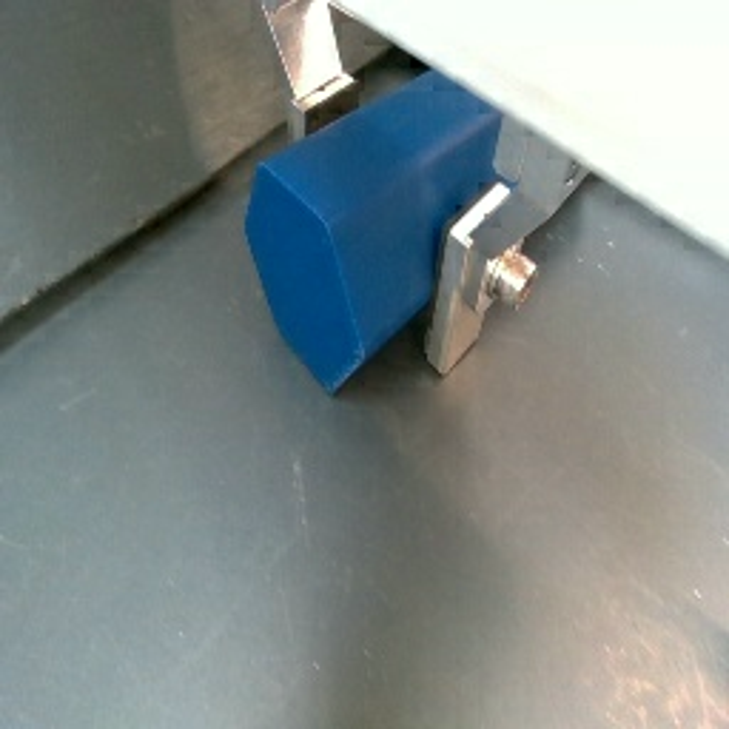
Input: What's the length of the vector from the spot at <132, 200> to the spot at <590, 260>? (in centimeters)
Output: Just about 16.7 cm.
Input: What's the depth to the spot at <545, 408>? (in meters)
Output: Approximately 0.132 m.
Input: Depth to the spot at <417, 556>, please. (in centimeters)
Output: Depth: 10.8 cm.
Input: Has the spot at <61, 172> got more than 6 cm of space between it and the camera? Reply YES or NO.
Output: YES
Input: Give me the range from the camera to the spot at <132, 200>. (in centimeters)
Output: The camera is 15.2 cm from the spot at <132, 200>.
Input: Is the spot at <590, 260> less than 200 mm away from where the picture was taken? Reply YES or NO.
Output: YES
